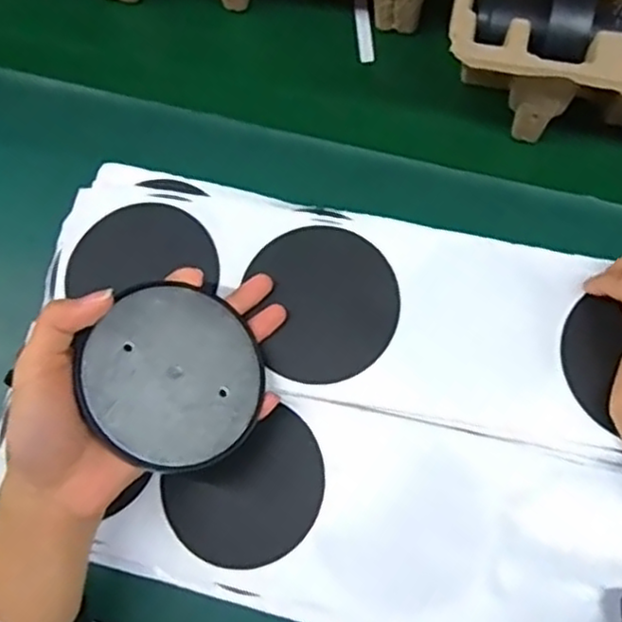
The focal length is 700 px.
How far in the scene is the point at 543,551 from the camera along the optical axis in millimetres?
402

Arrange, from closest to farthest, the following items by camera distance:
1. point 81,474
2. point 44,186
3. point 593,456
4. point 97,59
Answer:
point 81,474 → point 593,456 → point 44,186 → point 97,59

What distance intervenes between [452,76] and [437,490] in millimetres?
299

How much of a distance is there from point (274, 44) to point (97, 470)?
14.29 inches

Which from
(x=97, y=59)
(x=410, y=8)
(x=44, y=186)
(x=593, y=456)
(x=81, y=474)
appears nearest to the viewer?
(x=81, y=474)

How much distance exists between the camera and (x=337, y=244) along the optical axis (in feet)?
1.395

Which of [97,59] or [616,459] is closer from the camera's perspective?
[616,459]

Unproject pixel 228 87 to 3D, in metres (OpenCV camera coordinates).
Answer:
(-0.070, -0.190, 0.577)

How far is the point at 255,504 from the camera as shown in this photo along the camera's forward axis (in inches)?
16.40

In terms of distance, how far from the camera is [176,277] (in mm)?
390

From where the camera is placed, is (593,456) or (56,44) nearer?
(593,456)

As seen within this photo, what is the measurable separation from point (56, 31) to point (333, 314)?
0.395 metres

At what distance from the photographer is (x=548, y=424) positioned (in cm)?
39.5

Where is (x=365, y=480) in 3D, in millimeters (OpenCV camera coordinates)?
(34, 103, 439)

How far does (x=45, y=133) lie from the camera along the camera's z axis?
0.542 meters

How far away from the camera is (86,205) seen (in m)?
0.450

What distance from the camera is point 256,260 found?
426 mm

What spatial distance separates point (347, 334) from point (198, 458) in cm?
11.1

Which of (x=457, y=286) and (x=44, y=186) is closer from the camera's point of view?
(x=457, y=286)

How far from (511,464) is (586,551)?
0.193 feet

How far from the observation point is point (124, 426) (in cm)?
34.9

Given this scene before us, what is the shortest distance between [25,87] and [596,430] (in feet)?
1.554

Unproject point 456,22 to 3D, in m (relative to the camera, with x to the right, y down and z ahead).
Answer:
(0.088, -0.174, 0.405)
